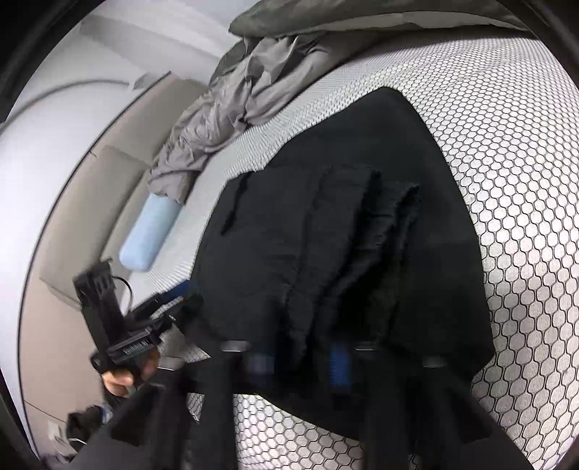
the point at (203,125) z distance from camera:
669 mm
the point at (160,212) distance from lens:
775 mm
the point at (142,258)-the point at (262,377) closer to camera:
the point at (262,377)
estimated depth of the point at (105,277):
217 mm
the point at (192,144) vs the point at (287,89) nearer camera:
the point at (287,89)
